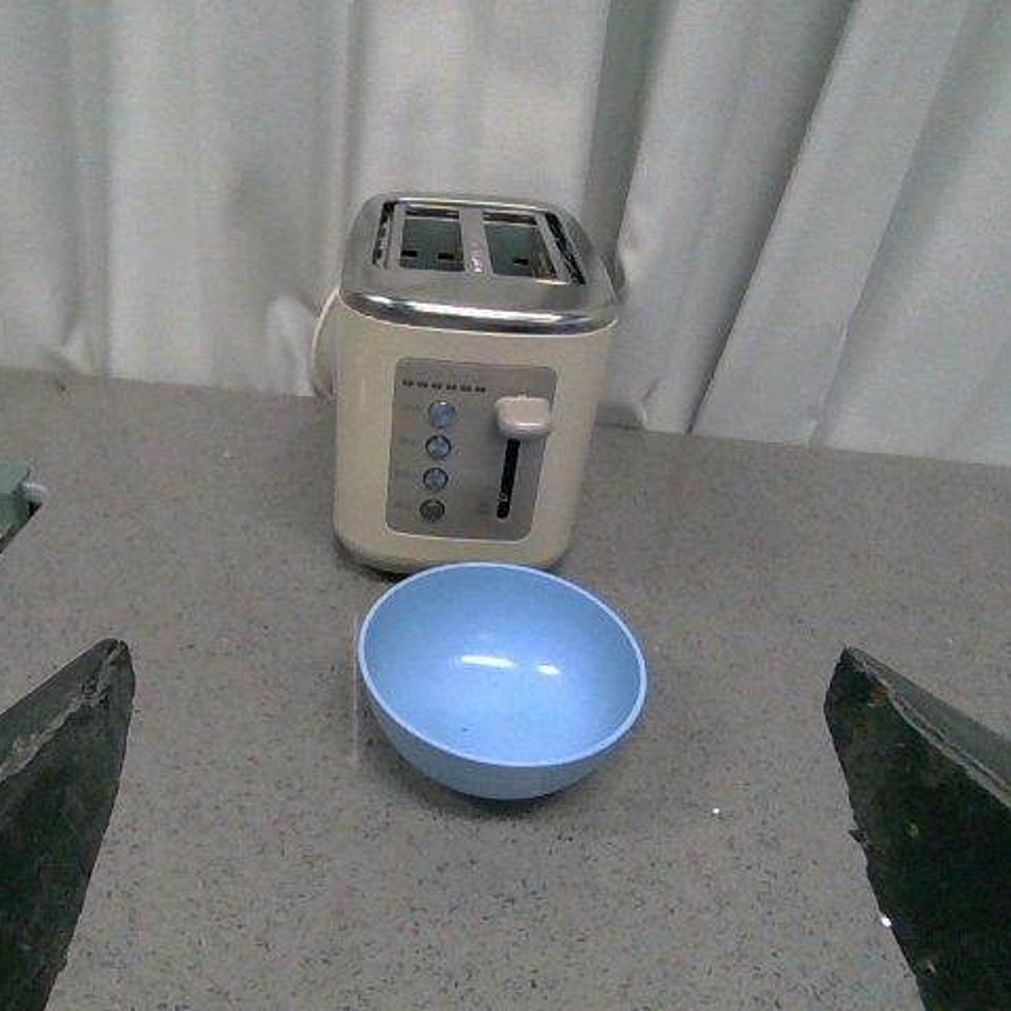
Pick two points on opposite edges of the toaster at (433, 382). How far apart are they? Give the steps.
Actual span ≈ 14.5 cm
Opposite edges: (335, 382), (603, 382)
Span in the image = 603 - 335 = 268 px
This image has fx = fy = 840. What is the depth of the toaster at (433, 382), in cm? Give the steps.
Depth = focal length × actual span / span in the image = 840 × 14.5 / 268 = 45.4 cm
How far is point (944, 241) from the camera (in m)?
0.608
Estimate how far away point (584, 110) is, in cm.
57.9
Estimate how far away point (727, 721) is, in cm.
44.2
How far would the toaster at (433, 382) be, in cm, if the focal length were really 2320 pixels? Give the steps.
Depth = focal length × actual span / span in the image = 2320 × 14.5 / 268 = 125.5 cm
